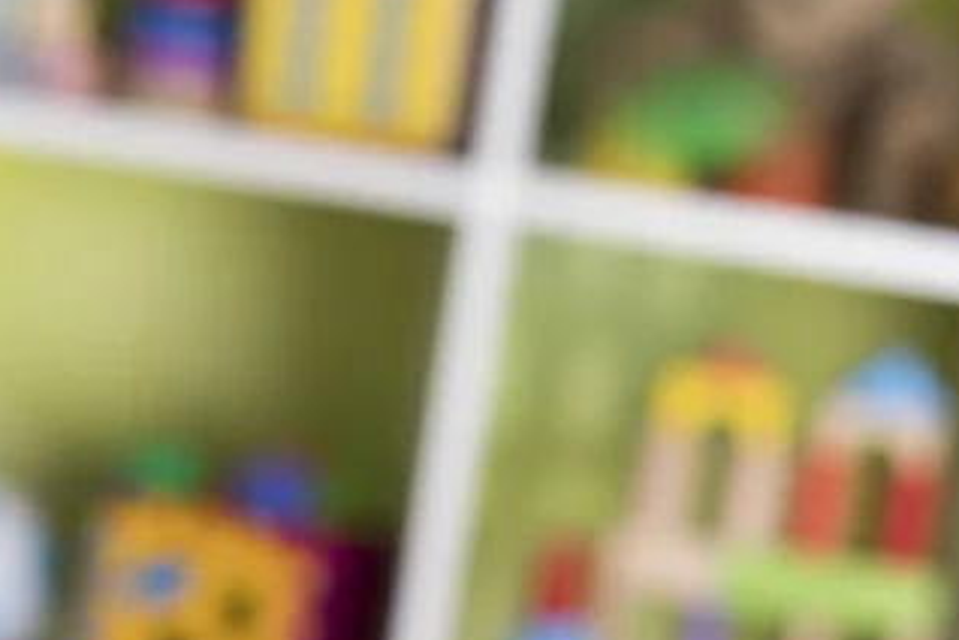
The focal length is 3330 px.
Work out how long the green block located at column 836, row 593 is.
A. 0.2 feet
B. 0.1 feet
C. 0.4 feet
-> C
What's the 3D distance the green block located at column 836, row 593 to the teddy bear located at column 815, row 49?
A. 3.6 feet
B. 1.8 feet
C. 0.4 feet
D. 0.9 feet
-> D
